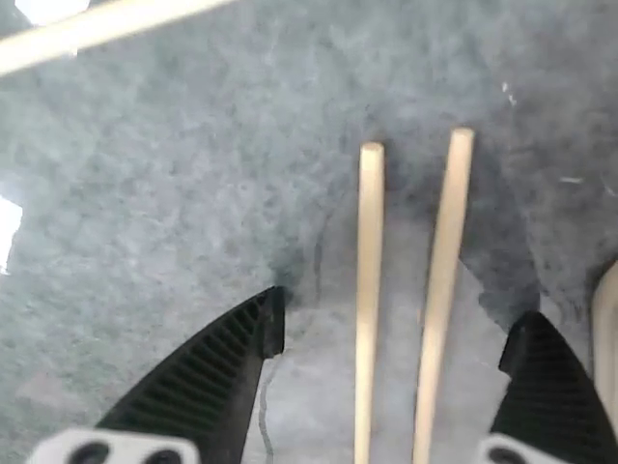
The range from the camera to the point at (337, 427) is 16.2cm.
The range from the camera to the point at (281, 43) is 8.4cm.
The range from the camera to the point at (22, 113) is 9.9cm.
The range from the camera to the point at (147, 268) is 12.4cm.
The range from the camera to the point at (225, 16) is 8.2cm.
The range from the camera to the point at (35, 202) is 11.4cm.
